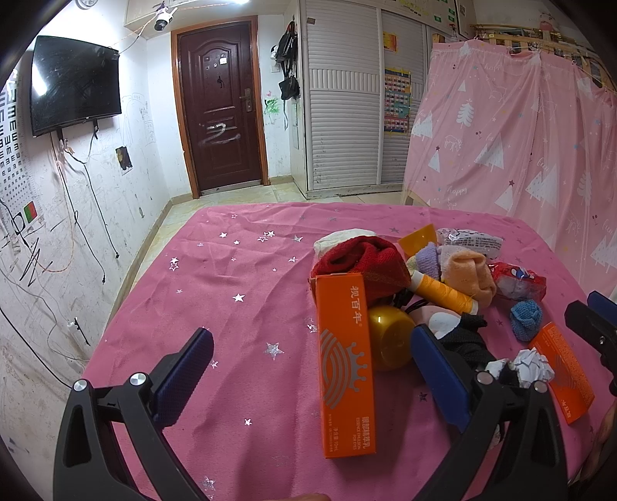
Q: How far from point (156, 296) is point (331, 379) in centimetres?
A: 18.1
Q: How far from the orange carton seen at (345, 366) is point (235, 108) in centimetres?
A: 267.4
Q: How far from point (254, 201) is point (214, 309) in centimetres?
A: 218.0
